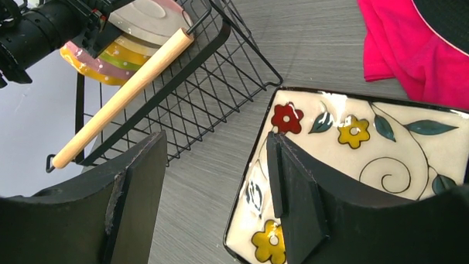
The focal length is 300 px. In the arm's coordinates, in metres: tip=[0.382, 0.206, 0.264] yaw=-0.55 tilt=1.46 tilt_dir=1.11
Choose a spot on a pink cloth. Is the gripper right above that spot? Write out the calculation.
Pink cloth: at (402, 49)
Where the gripper would land: (366, 221)
Gap right in the image ≈ 0.089 m
Gap up in the image ≈ 0.166 m
Image right, in the arm's axes = (cos(yaw), sin(yaw)) = (cos(-0.55), sin(-0.55)) = (0.853, -0.523)
Image up, in the arm's axes = (-sin(yaw), cos(yaw)) = (0.523, 0.853)
Move = gap right * image right + gap up * image up = 0.089 * (0.853, -0.523) + 0.166 * (0.523, 0.853) = (0.163, 0.095) m
Target = tip + move = (0.382, 0.206) + (0.163, 0.095) = (0.545, 0.301) m
Distance to move = sqrt(0.163^2 + 0.095^2) = 0.189 m
Lined up (within 0.02 m)? 0.189 >= 0.02, so no
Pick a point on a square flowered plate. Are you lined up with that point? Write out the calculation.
Square flowered plate: at (405, 148)
Where the gripper would land: (366, 221)
Gap right in the image ≈ 0.061 m
Gap up in the image ≈ 0.049 m
Image right, in the arm's axes = (cos(yaw), sin(yaw)) = (cos(-0.55), sin(-0.55)) = (0.853, -0.523)
Image up, in the arm's axes = (-sin(yaw), cos(yaw)) = (0.523, 0.853)
Move = gap right * image right + gap up * image up = 0.061 * (0.853, -0.523) + 0.049 * (0.523, 0.853) = (0.078, 0.010) m
Target = tip + move = (0.382, 0.206) + (0.078, 0.010) = (0.460, 0.216) m
Distance to move = sqrt(0.078^2 + 0.010^2) = 0.079 m
Lined up (within 0.02 m)? 0.079 >= 0.02, so no
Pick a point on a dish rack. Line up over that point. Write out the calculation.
Dish rack: at (189, 114)
Where the gripper would land: (366, 221)
Gap right in the image ≈ -0.255 m
Gap up in the image ≈ 0.211 m
Image right, in the arm's axes = (cos(yaw), sin(yaw)) = (cos(-0.55), sin(-0.55)) = (0.853, -0.523)
Image up, in the arm's axes = (-sin(yaw), cos(yaw)) = (0.523, 0.853)
Move = gap right * image right + gap up * image up = -0.255 * (0.853, -0.523) + 0.211 * (0.523, 0.853) = (-0.107, 0.313) m
Target = tip + move = (0.382, 0.206) + (-0.107, 0.313) = (0.275, 0.519) m
Distance to move = sqrt((-0.107)^2 + 0.313^2) = 0.331 m
Already lined up (within 0.02 m)? 0.331 >= 0.02, so no
